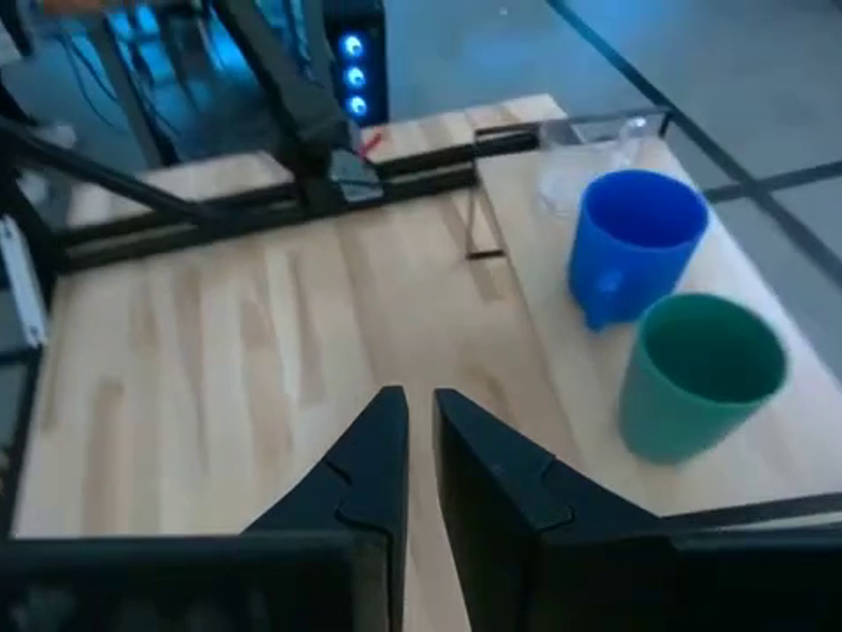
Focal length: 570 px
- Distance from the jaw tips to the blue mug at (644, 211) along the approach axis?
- 34 cm
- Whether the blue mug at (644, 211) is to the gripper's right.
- yes
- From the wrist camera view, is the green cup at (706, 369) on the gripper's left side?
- no
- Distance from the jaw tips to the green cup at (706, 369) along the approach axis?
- 23 cm
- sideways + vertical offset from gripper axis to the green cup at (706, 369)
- right by 20 cm / down by 10 cm
